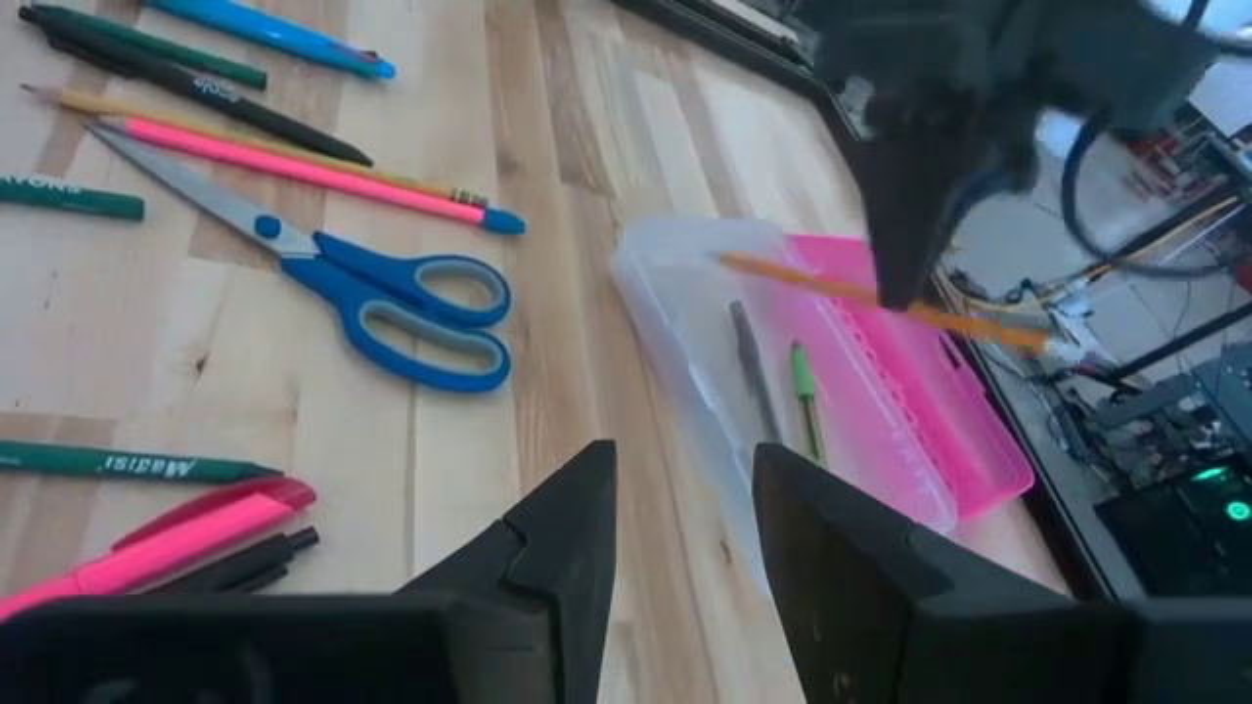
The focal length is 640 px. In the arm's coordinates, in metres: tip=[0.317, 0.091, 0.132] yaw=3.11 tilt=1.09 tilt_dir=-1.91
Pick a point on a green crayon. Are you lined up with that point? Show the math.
Green crayon: pixel (89, 462)
Spot straight below the gripper: (431, 647)
Gap right in the image ~ -0.113 m
Gap up in the image ~ 0.038 m
Image right, in the arm's axes = (cos(yaw), sin(yaw)) = (cos(3.11), sin(3.11)) = (-1.000, 0.032)
Image up, in the arm's axes = (-sin(yaw), cos(yaw)) = (-0.032, -1.000)
Move = gap right * image right + gap up * image up = -0.113 * (-1.000, 0.032) + 0.038 * (-0.032, -1.000) = (0.112, -0.042) m
Target = tip + move = (0.317, 0.091) + (0.112, -0.042) = (0.429, 0.049) m
Distance to move = sqrt(0.112**2 + (-0.042)**2) = 0.120 m
Lined up (within 0.02 m)? 0.120 >= 0.02, so no
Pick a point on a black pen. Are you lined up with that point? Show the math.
Black pen: pixel (85, 42)
Spot straight below the gripper: (431, 647)
Gap right in the image ~ -0.192 m
Gap up in the image ~ 0.219 m
Image right, in the arm's axes = (cos(yaw), sin(yaw)) = (cos(3.11), sin(3.11)) = (-1.000, 0.032)
Image up, in the arm's axes = (-sin(yaw), cos(yaw)) = (-0.032, -1.000)
Move = gap right * image right + gap up * image up = -0.192 * (-1.000, 0.032) + 0.219 * (-0.032, -1.000) = (0.185, -0.225) m
Target = tip + move = (0.317, 0.091) + (0.185, -0.225) = (0.502, -0.134) m
Distance to move = sqrt(0.185**2 + (-0.225)**2) = 0.291 m
Lined up (within 0.02 m)? 0.291 >= 0.02, so no
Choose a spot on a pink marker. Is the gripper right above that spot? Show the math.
Pink marker: pixel (237, 511)
Spot straight below the gripper: (431, 647)
Gap right in the image ~ -0.070 m
Gap up in the image ~ 0.030 m
Image right, in the arm's axes = (cos(yaw), sin(yaw)) = (cos(3.11), sin(3.11)) = (-1.000, 0.032)
Image up, in the arm's axes = (-sin(yaw), cos(yaw)) = (-0.032, -1.000)
Move = gap right * image right + gap up * image up = -0.070 * (-1.000, 0.032) + 0.030 * (-0.032, -1.000) = (0.069, -0.032) m
Target = tip + move = (0.317, 0.091) + (0.069, -0.032) = (0.386, 0.059) m
Distance to move = sqrt(0.069**2 + (-0.032)**2) = 0.076 m
Lined up (within 0.02 m)? 0.076 >= 0.02, so no
